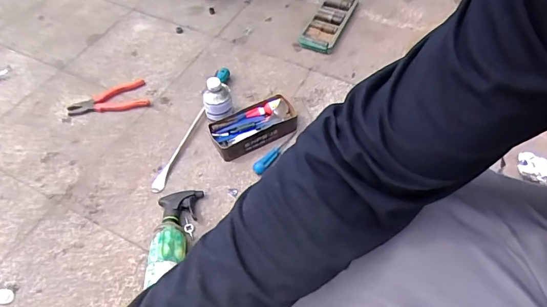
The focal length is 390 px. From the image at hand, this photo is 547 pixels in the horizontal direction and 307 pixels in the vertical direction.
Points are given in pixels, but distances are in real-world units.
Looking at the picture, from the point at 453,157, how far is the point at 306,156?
0.110 m

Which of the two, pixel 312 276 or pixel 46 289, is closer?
pixel 312 276

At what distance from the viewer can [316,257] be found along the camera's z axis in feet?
1.051

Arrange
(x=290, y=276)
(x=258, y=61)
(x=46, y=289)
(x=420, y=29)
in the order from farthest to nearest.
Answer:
(x=420, y=29)
(x=258, y=61)
(x=46, y=289)
(x=290, y=276)

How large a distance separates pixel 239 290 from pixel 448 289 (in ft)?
0.647

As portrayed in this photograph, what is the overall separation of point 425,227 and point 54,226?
0.701 meters

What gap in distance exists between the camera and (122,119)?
3.013 feet

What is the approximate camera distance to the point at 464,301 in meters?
0.365

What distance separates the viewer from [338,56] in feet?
3.502

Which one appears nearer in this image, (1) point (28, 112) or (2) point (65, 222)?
(2) point (65, 222)

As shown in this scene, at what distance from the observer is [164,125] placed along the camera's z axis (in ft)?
2.987

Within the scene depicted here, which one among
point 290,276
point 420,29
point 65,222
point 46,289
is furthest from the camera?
point 420,29

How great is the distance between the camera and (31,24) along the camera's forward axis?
3.683 ft

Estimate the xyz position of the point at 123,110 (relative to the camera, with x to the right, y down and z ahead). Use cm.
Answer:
(-35.6, -10.2, 93.4)

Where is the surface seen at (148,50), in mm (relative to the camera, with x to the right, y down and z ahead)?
(-333, -274, 1044)

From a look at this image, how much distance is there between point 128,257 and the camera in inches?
28.70

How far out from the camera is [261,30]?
1110 millimetres

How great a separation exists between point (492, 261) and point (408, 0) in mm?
1116

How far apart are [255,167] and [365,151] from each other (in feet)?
1.760

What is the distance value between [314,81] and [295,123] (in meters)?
0.169

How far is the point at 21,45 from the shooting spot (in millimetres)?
1076

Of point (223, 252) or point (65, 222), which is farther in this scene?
point (65, 222)

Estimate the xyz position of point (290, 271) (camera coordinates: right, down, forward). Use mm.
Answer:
(14, 96, 319)
